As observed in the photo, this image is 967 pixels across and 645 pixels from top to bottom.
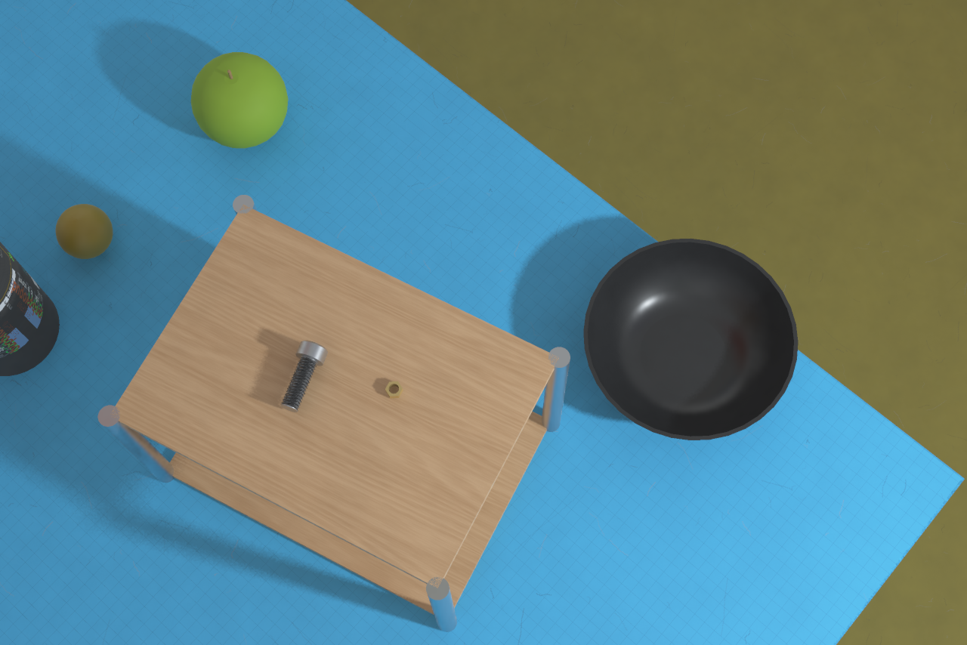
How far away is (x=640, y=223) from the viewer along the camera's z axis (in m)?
1.800

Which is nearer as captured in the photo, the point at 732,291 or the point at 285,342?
the point at 285,342

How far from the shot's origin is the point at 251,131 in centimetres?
104.4

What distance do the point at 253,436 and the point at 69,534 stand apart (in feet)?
0.740

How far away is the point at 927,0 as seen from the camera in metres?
1.913

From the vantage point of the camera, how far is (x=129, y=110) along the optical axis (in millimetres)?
1104

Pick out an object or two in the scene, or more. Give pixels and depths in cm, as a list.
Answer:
- ball (84, 231): 102.3 cm
- nut (393, 384): 85.4 cm

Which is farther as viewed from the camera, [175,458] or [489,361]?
[175,458]

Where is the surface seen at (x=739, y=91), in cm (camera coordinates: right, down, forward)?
(35.6, -32.0, 186.6)

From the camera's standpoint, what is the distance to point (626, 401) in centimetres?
99.0

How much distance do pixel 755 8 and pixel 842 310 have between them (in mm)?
465

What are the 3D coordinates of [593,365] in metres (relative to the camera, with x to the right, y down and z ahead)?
(0.080, 0.032, 0.978)

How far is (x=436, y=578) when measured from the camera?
0.816m

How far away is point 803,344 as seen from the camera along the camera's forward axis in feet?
5.707

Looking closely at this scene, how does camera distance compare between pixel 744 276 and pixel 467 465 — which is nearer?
pixel 467 465

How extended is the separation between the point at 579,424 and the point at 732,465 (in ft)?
0.383

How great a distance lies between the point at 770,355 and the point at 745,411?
0.049 metres

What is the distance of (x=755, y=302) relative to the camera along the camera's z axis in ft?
3.328
